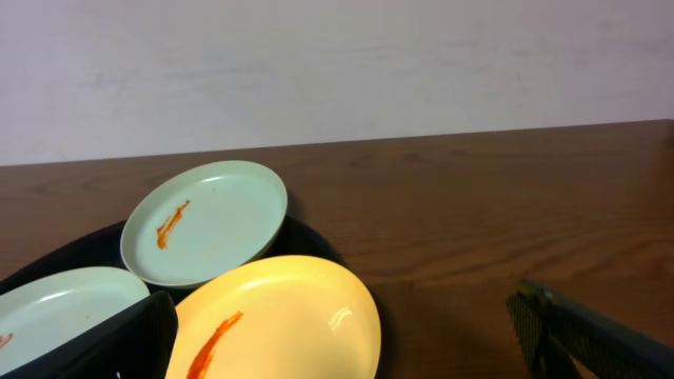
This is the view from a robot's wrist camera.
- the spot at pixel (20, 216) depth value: 48.6 cm.
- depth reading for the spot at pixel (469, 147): 55.7 cm.
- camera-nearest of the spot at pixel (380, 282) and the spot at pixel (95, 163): The spot at pixel (380, 282).
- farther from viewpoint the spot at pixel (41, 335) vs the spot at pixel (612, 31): The spot at pixel (612, 31).
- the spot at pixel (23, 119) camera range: 59.3 cm.
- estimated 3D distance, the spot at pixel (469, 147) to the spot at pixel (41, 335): 57.7 cm.
